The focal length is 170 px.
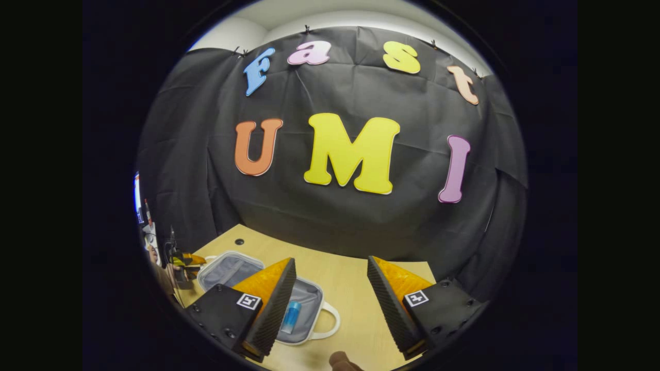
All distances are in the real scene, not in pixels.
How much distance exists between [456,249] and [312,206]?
724mm

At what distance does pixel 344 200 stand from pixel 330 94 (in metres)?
0.497

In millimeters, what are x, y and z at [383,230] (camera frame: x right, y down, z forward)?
(224, 135, 667)

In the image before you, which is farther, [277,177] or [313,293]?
[277,177]

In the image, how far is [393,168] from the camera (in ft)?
1.929

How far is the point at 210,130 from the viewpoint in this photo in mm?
762

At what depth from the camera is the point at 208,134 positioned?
0.770 meters

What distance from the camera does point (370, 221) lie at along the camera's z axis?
66.7 cm

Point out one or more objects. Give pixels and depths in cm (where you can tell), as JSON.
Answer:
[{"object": "suitcase", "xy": [309, 297], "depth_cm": 46.3}, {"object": "blue bottle", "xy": [291, 315]}]

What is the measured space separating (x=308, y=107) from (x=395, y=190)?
50.8 cm

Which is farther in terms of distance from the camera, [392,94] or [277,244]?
[277,244]

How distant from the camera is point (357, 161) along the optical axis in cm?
60.7

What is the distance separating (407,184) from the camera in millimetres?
581

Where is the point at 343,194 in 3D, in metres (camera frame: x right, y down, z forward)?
(0.058, -0.030, 0.664)

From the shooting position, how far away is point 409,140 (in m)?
0.534

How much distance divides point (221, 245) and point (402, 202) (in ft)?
2.801

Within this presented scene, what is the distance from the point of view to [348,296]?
1.654ft
